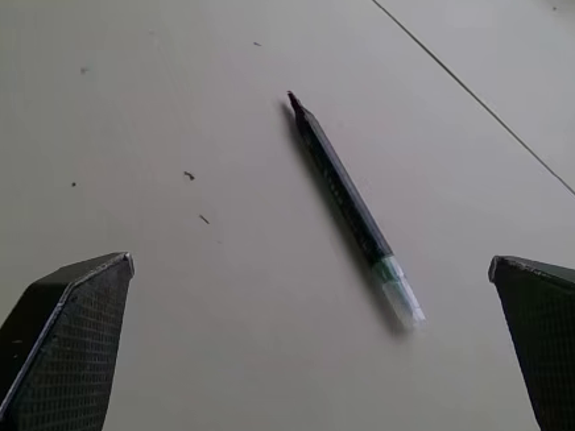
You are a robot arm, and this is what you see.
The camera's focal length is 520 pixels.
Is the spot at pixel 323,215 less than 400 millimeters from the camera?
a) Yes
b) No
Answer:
a
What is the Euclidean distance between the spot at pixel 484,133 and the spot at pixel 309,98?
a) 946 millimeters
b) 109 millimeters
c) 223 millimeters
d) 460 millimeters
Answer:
b
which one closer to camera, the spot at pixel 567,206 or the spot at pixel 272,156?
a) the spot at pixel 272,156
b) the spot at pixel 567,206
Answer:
a
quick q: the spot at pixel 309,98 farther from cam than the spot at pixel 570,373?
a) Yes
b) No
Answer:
a
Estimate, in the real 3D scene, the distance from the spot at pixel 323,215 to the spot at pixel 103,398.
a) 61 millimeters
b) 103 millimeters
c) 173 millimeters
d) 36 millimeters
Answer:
c
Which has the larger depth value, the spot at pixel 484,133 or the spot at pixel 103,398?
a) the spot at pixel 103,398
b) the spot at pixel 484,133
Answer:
b
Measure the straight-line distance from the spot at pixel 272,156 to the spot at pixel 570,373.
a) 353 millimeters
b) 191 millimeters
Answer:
b
